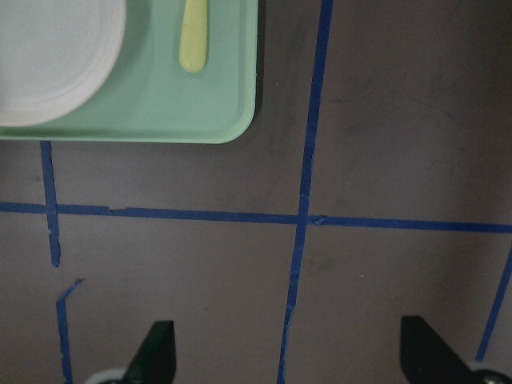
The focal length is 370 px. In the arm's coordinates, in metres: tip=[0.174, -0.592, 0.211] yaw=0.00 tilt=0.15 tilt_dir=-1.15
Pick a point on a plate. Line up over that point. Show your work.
Plate: at (59, 44)
Where the gripper would land: (258, 202)
Offset right in the image ≈ -0.163 m
Offset up in the image ≈ 0.145 m
Image right, in the arm's axes = (cos(yaw), sin(yaw)) = (cos(0.00), sin(0.00)) = (1.000, 0.000)
Image up, in the arm's axes = (-sin(yaw), cos(yaw)) = (0.000, 1.000)
Move = offset right · image right + offset up · image up = -0.163 · (1.000, 0.000) + 0.145 · (0.000, 1.000) = (-0.163, 0.145) m
New position = tip + move = (0.174, -0.592) + (-0.163, 0.145) = (0.011, -0.447) m
Length of the move = √((-0.163)² + 0.145²) = 0.218 m
Lined up before moving (within 0.02 m)? 0.218 ≥ 0.02, so no
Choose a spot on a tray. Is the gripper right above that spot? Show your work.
Tray: at (148, 100)
Where the gripper would land: (258, 202)
Offset right in the image ≈ -0.095 m
Offset up in the image ≈ 0.098 m
Image right, in the arm's axes = (cos(yaw), sin(yaw)) = (cos(0.00), sin(0.00)) = (1.000, 0.000)
Image up, in the arm's axes = (-sin(yaw), cos(yaw)) = (0.000, 1.000)
Move = offset right · image right + offset up · image up = -0.095 · (1.000, 0.000) + 0.098 · (0.000, 1.000) = (-0.095, 0.098) m
New position = tip + move = (0.174, -0.592) + (-0.095, 0.098) = (0.079, -0.494) m
Length of the move = √((-0.095)² + 0.098²) = 0.136 m
Lined up (within 0.02 m)? 0.136 ≥ 0.02, so no
